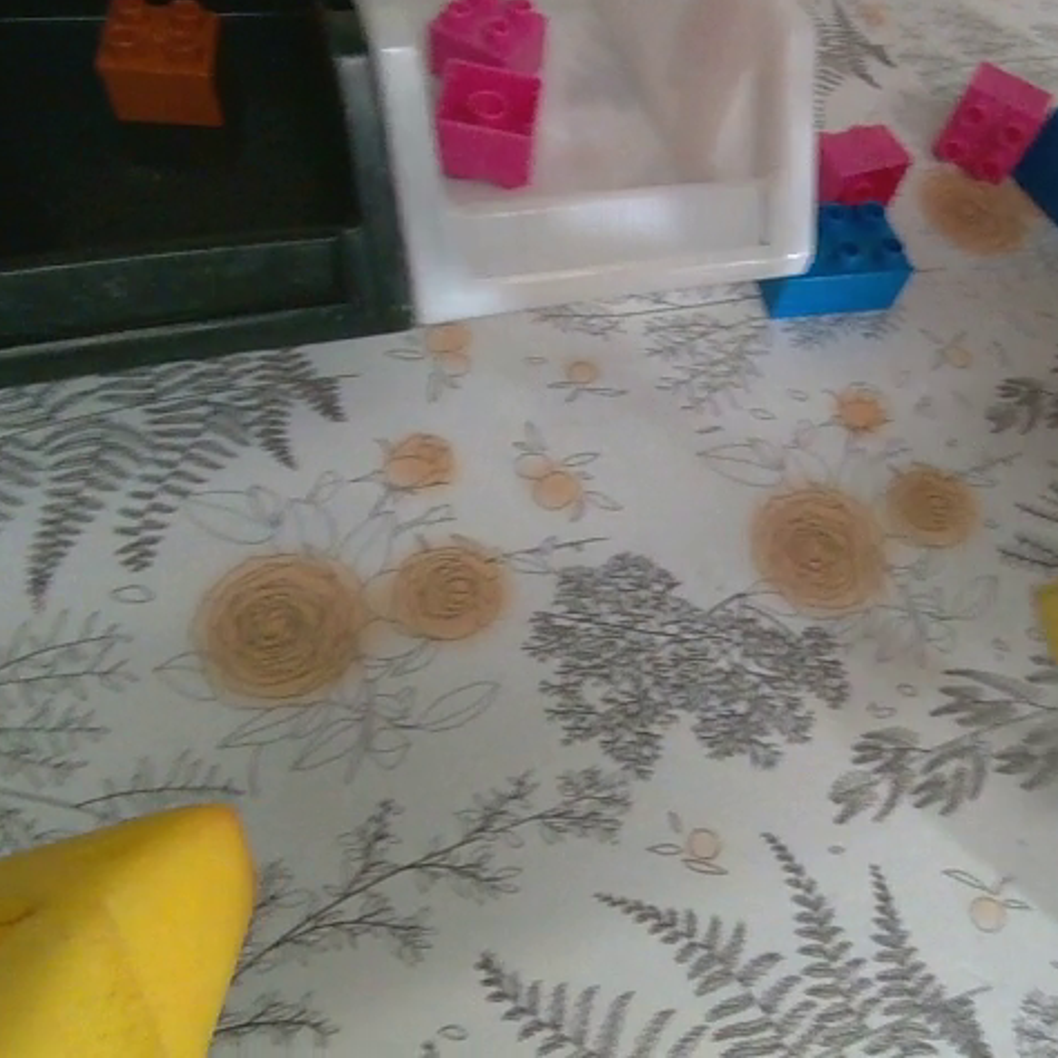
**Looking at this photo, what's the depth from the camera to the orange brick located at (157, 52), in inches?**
About 10.5 in from the camera.

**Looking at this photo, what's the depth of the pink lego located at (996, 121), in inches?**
About 13.0 in from the camera.

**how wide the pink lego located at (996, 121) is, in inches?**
It measures about 1.2 in.

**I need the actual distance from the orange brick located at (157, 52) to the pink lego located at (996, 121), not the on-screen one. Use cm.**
Approximately 29.2 cm.

